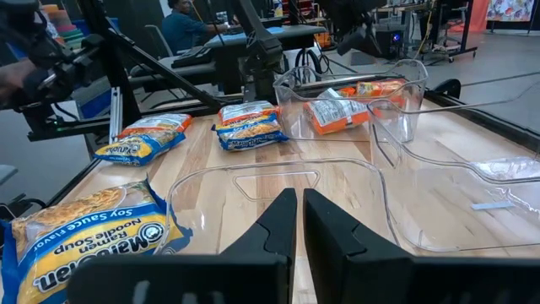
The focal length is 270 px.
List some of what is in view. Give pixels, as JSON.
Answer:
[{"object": "person", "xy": [180, 20]}]

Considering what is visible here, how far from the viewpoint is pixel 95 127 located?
0.87m

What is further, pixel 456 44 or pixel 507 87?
pixel 456 44

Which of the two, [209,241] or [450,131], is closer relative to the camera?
[209,241]

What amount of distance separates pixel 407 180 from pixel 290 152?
20.0cm

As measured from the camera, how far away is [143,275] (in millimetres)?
34

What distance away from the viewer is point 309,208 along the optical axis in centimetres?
8.8

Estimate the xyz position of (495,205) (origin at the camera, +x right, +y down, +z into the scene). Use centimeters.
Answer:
(26.6, 6.2, 32.5)

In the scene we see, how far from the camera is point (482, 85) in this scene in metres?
3.21

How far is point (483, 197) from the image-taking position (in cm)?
34.0

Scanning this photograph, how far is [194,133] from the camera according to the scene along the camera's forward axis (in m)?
0.67

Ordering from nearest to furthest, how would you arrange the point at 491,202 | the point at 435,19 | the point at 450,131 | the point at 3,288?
the point at 3,288 → the point at 491,202 → the point at 450,131 → the point at 435,19

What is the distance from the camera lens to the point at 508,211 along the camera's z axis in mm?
315

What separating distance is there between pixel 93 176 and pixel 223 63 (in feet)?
1.72

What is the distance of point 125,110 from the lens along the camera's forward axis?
0.77 metres

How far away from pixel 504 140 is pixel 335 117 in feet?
0.91

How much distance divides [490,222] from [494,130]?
248mm

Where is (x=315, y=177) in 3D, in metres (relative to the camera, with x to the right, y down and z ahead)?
(0.063, 0.036, 0.417)
